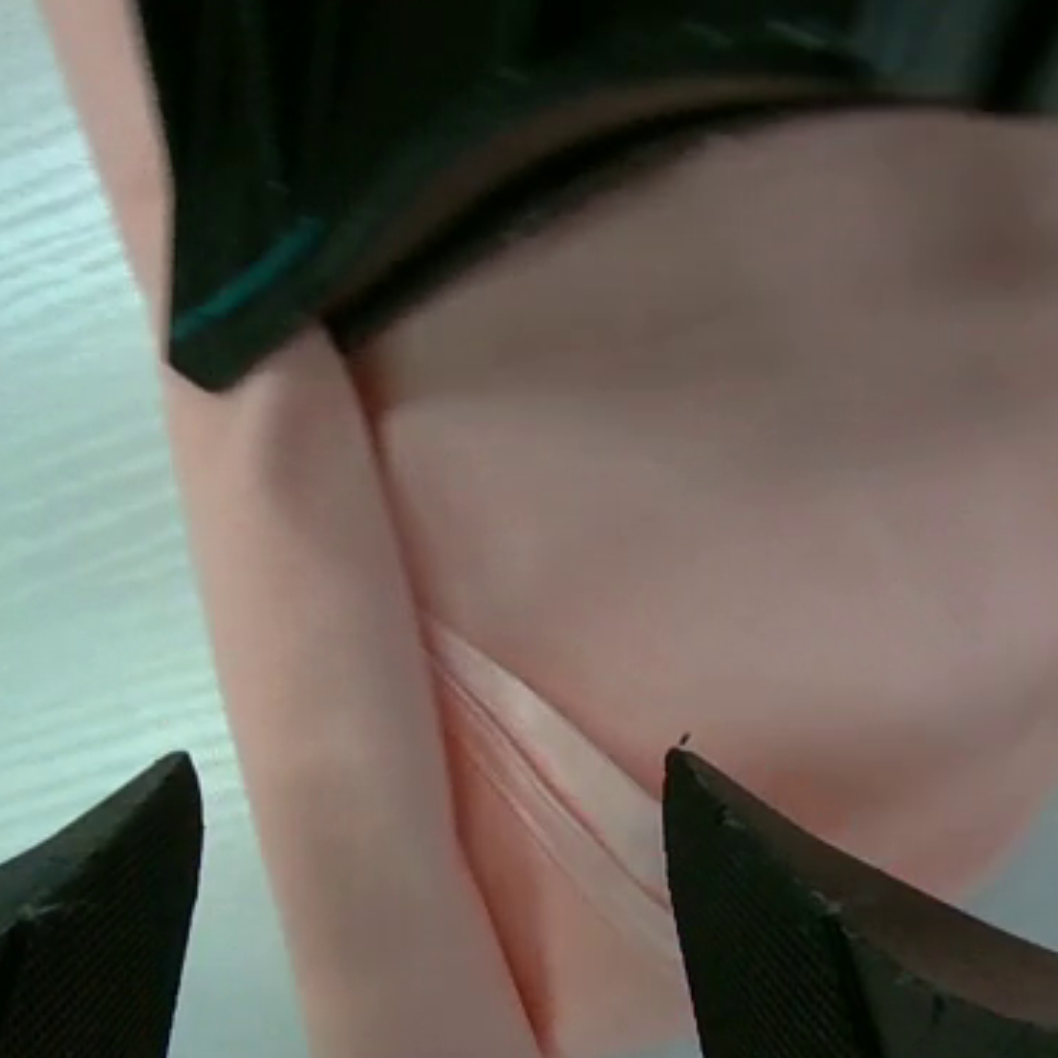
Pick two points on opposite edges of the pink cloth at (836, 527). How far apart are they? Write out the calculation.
Actual size ≈ 13.2 cm
Edge pixels: (677, 164), (987, 870)
Size in the image = √((987 - 677)² + (870 - 164)²) = 771 px
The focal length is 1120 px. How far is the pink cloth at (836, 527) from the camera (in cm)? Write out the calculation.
Distance from the camera = focal length × actual size / size in the image = 1120 × 13.2 / 771 = 19.2 cm
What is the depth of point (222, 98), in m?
0.145
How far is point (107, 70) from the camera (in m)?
0.187
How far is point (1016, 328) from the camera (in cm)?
18.4
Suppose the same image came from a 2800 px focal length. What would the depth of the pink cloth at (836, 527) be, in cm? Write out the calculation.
Distance from the camera = focal length × actual size / size in the image = 2800 × 13.2 / 771 = 47.9 cm
